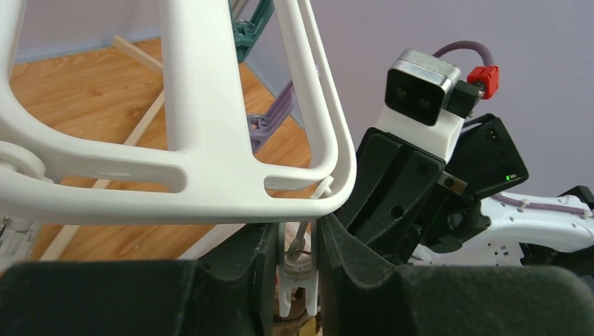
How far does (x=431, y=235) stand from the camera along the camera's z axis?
318mm

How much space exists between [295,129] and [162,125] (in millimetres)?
355

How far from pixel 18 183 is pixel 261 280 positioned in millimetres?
59

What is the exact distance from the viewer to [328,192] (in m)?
0.12

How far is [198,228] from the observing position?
559mm

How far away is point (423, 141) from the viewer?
227 millimetres

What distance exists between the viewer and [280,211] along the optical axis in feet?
0.33

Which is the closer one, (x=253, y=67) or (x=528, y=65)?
(x=528, y=65)

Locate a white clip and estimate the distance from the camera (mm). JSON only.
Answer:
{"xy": [301, 276], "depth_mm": 128}

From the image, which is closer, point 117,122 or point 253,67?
point 117,122

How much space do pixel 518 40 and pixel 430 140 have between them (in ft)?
1.88

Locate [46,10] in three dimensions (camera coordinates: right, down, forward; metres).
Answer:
(-0.392, -0.246, 0.494)

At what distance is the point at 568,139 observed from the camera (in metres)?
0.65

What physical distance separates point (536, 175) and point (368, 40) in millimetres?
497

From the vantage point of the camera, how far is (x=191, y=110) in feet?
0.32

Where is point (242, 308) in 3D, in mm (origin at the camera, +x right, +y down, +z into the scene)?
(-12, 30, 67)

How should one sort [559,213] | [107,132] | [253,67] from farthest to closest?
1. [253,67]
2. [107,132]
3. [559,213]

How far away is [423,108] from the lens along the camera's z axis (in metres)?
0.22
